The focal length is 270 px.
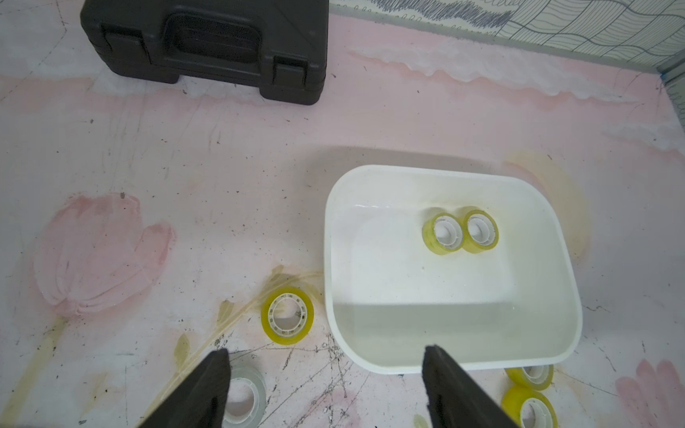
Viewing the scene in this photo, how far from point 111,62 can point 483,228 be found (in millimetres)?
440

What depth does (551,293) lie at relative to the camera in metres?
0.286

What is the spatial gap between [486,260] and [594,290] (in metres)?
0.154

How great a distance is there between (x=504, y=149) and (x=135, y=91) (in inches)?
18.44

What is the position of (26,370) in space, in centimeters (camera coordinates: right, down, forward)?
(-25.2, 11.7, 19.7)

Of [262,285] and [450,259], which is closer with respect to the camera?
[262,285]

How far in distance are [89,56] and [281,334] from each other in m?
0.353

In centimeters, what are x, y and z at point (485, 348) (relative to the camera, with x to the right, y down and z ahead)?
(15.1, 13.3, 29.2)

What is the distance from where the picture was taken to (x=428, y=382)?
9.6 cm

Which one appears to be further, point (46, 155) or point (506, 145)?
point (506, 145)

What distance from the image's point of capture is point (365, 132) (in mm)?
340

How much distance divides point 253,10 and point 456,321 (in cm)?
37.3

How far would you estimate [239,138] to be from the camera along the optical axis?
296 millimetres

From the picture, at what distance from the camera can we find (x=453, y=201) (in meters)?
0.326

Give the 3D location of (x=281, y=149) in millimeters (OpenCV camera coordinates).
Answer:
(-71, -70, 305)

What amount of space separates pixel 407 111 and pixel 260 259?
0.262 meters

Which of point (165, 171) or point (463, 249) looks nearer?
point (165, 171)

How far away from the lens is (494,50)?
0.444 m

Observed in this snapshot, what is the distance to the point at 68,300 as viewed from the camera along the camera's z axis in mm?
216

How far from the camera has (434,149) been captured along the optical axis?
1.175 ft

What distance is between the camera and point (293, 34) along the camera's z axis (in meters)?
0.274
